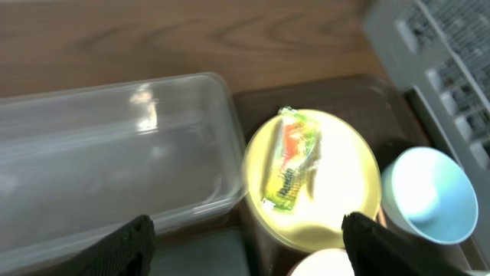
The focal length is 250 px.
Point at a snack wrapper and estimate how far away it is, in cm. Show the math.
Position in the image: (293, 157)
Edges: (282, 210), (301, 114)
Apparent span = √((301 − 282)² + (210 − 114)²) = 98 px
Real span ≈ 13.0 cm
Distance = focal length × real span / apparent span = 250 × 13.0 / 98 = 33.2 cm
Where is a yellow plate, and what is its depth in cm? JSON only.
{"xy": [344, 192], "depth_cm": 34.2}
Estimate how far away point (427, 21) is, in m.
0.356
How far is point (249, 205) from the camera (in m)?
0.317
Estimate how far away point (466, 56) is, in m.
0.322
